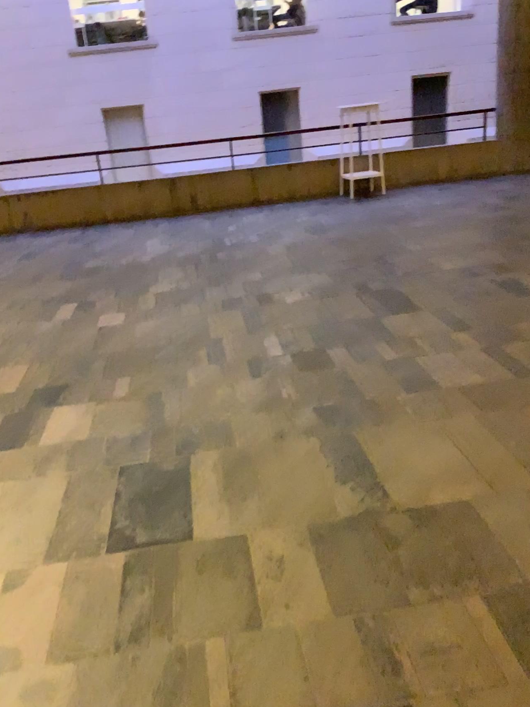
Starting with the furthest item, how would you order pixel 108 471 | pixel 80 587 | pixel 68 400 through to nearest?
1. pixel 68 400
2. pixel 108 471
3. pixel 80 587

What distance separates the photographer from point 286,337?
13.6ft

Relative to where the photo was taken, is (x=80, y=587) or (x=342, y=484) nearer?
(x=80, y=587)

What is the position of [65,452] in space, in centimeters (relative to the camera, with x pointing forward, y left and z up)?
(297, 90, -45)

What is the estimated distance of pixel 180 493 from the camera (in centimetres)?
254

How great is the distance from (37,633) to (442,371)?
226 cm

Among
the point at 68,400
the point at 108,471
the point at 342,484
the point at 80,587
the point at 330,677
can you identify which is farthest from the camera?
the point at 68,400

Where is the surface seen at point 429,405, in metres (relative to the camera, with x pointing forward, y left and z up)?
(3.02, -0.75, -0.24)

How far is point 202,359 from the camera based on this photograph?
394 centimetres

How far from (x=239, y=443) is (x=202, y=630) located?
43.2 inches

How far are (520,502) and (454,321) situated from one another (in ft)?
6.42

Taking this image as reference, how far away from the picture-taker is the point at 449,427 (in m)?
2.81

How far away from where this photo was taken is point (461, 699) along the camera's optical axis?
61.9 inches

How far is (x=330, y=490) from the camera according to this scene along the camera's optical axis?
246 centimetres

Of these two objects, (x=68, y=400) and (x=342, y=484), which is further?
(x=68, y=400)

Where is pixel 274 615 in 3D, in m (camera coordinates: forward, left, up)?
(1.88, -0.03, -0.75)

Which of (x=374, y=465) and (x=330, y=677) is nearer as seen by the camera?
(x=330, y=677)

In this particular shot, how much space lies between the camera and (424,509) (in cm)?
230

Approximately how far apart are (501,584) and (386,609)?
35 cm

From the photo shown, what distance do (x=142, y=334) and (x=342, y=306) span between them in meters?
1.39

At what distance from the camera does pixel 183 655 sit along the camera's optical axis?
1.76 m

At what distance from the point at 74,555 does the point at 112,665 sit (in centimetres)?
54

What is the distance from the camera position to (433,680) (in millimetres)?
1629
